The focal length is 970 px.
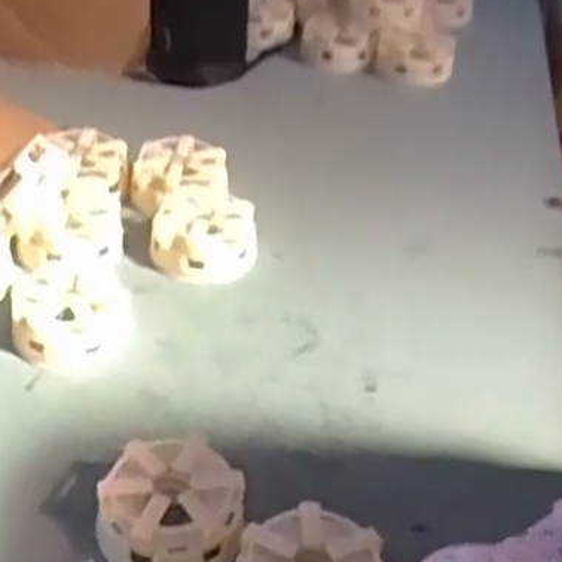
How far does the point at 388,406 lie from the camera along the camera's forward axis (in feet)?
1.716

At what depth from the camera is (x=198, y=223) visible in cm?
60.1

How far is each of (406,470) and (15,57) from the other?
1.819ft

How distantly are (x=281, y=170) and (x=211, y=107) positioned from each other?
92mm

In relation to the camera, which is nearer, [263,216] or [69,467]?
[69,467]

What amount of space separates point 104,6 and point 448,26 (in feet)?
1.291

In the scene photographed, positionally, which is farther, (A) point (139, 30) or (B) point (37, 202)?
(A) point (139, 30)

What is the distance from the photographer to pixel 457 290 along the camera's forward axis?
0.636 m

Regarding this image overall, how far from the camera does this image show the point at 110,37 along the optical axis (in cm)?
82.5

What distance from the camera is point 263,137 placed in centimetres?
89.9

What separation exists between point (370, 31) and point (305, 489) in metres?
0.520

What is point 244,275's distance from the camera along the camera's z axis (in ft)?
1.977

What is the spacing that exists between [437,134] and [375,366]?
1.369ft

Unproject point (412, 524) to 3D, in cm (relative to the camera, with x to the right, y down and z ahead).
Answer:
(6.2, 11.5, 45.8)

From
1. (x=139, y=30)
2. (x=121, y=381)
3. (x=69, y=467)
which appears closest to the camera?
(x=69, y=467)

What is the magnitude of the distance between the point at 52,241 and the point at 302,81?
0.377 meters

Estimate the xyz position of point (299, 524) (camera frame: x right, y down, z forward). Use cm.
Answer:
(0.8, 10.6, 41.8)

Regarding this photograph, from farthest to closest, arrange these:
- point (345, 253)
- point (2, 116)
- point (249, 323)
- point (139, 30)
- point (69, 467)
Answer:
point (345, 253) > point (139, 30) > point (2, 116) > point (249, 323) > point (69, 467)

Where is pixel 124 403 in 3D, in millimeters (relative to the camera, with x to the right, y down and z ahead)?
(-83, 65, 505)

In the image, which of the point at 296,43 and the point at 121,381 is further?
the point at 296,43

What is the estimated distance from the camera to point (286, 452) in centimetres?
48.2

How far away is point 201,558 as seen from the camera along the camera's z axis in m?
0.415

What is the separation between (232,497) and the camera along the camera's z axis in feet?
1.408
